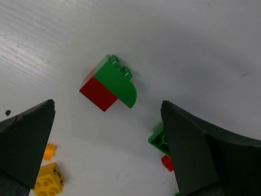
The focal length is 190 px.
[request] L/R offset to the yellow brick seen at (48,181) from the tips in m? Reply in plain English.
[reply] About 0.071 metres left, I think.
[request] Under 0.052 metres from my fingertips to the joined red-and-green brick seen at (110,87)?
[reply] Yes.
